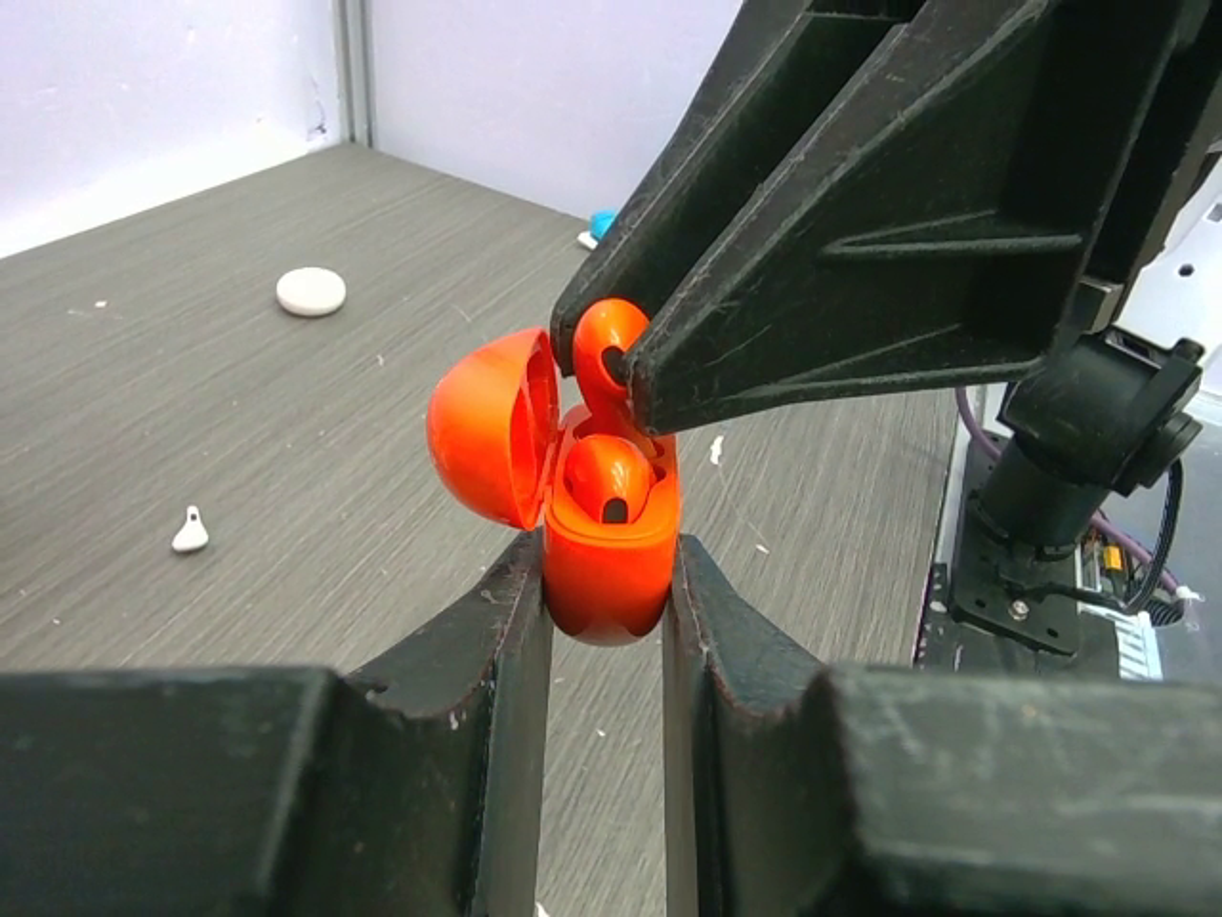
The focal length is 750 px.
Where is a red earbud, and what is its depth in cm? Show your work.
Location: (608, 476)
Opposite edges: (575, 444), (643, 511)
Span in pixels = sqrt((643 - 575)^2 + (511 - 444)^2) = 95 px
Real span: about 1.4 cm
Distance from the camera = focal length * real span / span in pixels = 750 * 1.4 / 95 = 11.1 cm
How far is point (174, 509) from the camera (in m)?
0.404
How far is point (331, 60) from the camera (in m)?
0.826
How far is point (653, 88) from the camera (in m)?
0.719
